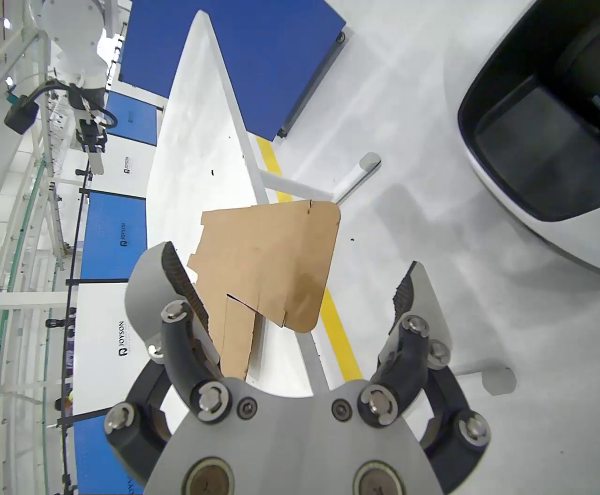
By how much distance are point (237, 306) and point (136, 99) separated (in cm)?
599.3

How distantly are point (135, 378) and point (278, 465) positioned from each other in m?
2.928

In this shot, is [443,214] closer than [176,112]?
No

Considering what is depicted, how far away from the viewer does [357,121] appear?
0.933 metres

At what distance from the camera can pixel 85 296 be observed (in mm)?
2345

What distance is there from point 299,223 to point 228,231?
10.5cm

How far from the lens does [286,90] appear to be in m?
1.052

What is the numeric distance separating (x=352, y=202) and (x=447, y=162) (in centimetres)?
36.8

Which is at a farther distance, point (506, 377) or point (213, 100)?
point (506, 377)

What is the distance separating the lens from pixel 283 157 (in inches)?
54.55

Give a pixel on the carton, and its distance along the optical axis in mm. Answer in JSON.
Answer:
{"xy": [272, 253], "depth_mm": 160}

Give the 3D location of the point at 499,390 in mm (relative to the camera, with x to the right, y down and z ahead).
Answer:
(527, 348, 524)

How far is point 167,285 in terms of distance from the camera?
3.44 inches

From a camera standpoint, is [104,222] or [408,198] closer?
[408,198]

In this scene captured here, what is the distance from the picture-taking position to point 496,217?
0.569 m

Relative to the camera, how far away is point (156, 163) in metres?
0.648

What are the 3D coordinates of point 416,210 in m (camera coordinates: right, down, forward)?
(0.413, -0.145, 0.739)

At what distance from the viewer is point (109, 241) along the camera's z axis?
280.2cm
